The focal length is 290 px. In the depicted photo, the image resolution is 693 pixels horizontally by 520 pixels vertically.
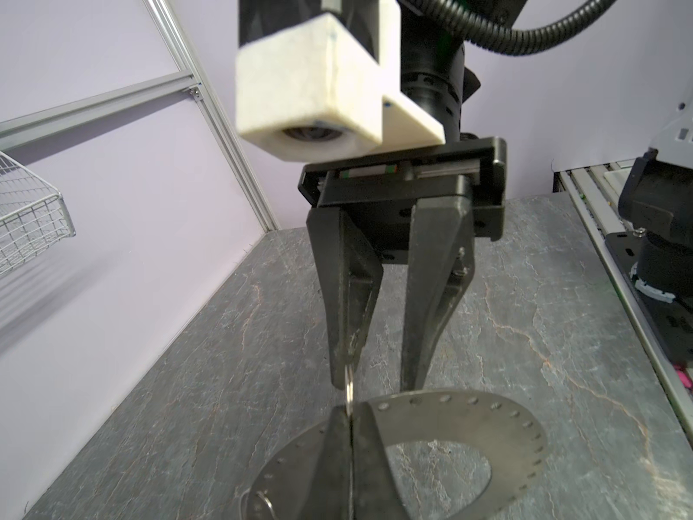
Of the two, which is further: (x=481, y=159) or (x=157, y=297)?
(x=157, y=297)

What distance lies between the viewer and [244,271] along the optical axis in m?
0.70

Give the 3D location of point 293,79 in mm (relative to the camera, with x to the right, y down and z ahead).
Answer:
(-12, -38, 64)

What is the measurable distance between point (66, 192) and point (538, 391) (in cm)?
71.3

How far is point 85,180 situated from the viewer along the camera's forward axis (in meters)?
0.49

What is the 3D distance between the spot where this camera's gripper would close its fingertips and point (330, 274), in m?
0.06

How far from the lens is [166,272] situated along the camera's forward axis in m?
0.61

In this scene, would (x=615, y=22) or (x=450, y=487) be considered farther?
(x=615, y=22)

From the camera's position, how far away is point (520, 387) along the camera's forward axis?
1.011 ft

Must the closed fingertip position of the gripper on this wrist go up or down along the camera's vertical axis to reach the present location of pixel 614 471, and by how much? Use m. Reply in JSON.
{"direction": "down", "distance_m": 0.110}

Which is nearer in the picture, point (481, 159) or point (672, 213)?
point (481, 159)

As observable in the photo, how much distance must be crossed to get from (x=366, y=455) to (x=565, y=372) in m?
0.33

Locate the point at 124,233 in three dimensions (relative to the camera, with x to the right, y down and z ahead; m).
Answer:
(-0.419, -0.047, 0.548)

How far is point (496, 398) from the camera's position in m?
0.11

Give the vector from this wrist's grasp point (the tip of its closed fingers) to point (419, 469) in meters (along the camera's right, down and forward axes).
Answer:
(0.071, 0.137, 0.187)

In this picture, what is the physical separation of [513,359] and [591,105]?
1.570ft

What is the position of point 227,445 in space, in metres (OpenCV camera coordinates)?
(-0.149, 0.216, 0.367)

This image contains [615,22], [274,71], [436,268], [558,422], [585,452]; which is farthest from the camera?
[615,22]

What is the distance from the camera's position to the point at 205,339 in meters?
0.55

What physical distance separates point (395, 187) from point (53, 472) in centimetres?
62.9

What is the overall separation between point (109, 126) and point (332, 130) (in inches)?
25.94

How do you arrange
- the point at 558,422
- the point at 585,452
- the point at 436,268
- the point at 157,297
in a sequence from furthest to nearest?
the point at 157,297 → the point at 558,422 → the point at 585,452 → the point at 436,268

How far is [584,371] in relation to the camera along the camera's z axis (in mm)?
300

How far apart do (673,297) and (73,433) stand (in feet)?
2.69

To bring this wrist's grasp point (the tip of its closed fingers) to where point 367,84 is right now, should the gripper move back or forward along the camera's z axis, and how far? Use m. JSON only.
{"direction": "back", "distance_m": 0.023}

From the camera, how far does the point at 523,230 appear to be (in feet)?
1.61

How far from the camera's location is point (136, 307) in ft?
1.82
